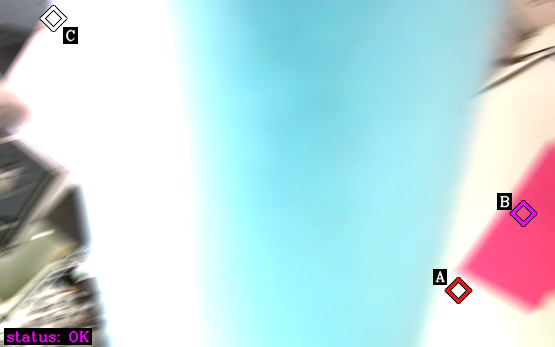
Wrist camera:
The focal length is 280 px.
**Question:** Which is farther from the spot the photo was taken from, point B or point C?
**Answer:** point C

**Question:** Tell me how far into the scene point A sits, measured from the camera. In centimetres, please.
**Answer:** about 48.4 centimeters

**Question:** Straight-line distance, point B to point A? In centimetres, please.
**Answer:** about 14.8 centimeters

